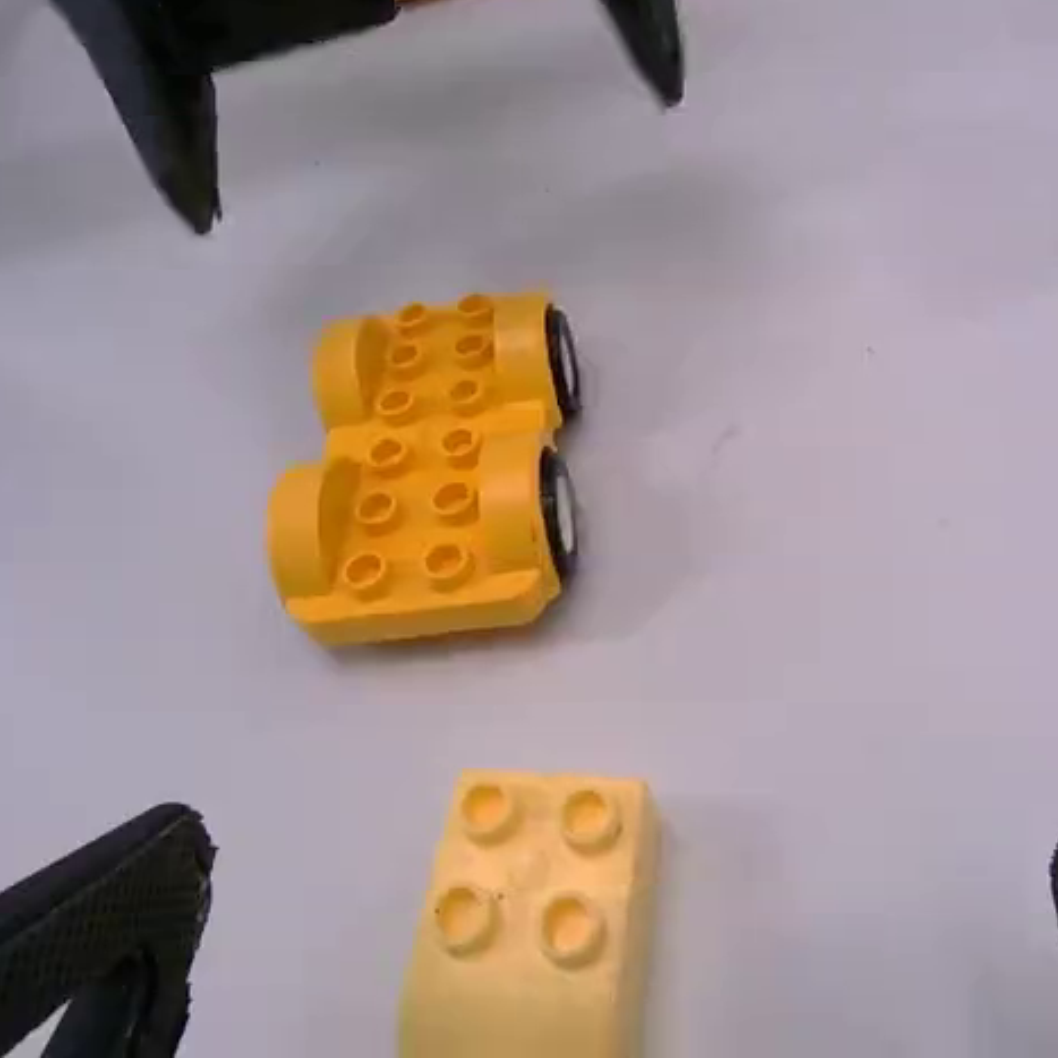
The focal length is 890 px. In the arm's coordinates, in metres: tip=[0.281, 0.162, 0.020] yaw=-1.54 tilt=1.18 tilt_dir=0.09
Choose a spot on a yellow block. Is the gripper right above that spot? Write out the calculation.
Yellow block: at (567, 866)
Where the gripper would land: (692, 998)
Gap right in the image ≈ -0.017 m
Gap up in the image ≈ 0.015 m
Image right, in the arm's axes = (cos(yaw), sin(yaw)) = (cos(-1.54), sin(-1.54)) = (0.031, -1.000)
Image up, in the arm's axes = (-sin(yaw), cos(yaw)) = (1.000, 0.031)
Move = gap right × image right + gap up × image up = -0.017 × (0.031, -1.000) + 0.015 × (1.000, 0.031) = (0.014, 0.017) m
New position = tip + move = (0.281, 0.162) + (0.014, 0.017) = (0.295, 0.179) m
Length of the move = √(0.014² + 0.017²) = 0.022 m
Lined up (within 0.02 m)? 0.022 ≥ 0.02, so no
